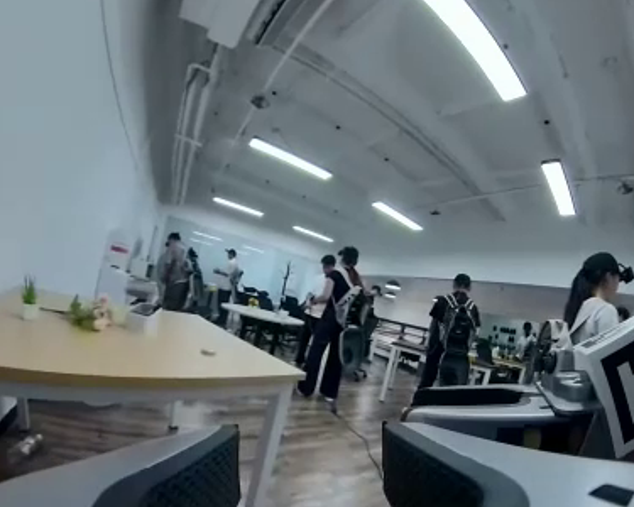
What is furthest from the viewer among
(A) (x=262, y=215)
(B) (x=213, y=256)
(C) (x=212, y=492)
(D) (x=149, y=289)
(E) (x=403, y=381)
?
(A) (x=262, y=215)

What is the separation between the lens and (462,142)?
126.16 inches

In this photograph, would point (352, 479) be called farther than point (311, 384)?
No

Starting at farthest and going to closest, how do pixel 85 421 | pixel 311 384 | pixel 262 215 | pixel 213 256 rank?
pixel 262 215 > pixel 213 256 > pixel 311 384 > pixel 85 421

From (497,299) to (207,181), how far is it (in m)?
6.61

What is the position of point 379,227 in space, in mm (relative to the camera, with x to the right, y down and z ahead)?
(1467, -636, 6000)

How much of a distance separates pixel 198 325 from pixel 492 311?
17.090ft

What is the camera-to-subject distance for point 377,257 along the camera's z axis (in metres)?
5.72

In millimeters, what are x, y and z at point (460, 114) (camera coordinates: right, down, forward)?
(1717, -1745, 2782)

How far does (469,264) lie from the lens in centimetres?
479.3

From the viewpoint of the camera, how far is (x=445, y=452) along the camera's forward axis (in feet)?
0.18

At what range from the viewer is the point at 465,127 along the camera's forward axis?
295.7cm

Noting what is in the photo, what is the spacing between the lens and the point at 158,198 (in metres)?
5.04

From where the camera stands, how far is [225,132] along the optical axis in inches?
175.29

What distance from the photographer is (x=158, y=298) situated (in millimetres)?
3367

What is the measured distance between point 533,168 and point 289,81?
11.794ft

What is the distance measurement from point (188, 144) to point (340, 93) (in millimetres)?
2227

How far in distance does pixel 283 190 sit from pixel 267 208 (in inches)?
23.56

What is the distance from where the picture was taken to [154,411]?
4.611 feet

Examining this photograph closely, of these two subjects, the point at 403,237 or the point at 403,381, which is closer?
the point at 403,381

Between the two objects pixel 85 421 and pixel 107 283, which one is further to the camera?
pixel 107 283

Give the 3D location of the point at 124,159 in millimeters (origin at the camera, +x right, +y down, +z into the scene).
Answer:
(-2017, -1073, 2325)

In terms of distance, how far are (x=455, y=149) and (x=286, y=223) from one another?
3.61m
